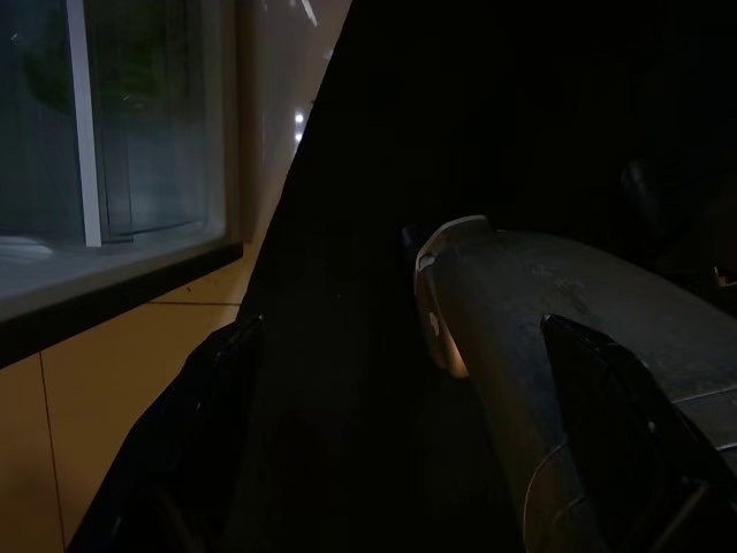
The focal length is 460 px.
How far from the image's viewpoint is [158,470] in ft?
0.214

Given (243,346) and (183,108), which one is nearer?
(243,346)

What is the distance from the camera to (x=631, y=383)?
79 millimetres

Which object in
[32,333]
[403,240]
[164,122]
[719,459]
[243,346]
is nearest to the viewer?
[719,459]

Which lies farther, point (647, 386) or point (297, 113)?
point (297, 113)

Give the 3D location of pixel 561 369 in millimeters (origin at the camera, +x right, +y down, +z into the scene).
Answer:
(43, 20, 101)

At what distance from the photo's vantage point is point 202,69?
1.648 ft

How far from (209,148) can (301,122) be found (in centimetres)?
12.2

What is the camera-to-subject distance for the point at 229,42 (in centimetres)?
53.4

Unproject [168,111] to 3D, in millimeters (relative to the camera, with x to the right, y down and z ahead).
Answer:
(-192, -163, 448)

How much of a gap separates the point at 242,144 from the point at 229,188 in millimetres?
74

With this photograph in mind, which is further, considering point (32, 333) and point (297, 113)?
point (297, 113)

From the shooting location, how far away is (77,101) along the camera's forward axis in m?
0.310

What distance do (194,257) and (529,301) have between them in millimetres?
371

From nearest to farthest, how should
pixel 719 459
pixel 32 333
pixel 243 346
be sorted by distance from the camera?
pixel 719 459
pixel 243 346
pixel 32 333

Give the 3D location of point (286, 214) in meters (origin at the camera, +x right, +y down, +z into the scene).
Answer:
(-0.103, -0.081, 0.594)

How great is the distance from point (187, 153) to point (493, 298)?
42.1cm

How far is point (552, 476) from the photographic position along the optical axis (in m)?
0.105

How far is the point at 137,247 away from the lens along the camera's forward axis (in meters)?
0.365

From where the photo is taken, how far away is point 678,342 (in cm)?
12.0

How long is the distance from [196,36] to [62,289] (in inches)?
13.74

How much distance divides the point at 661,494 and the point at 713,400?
0.048 metres

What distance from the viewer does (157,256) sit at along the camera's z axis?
1.243ft
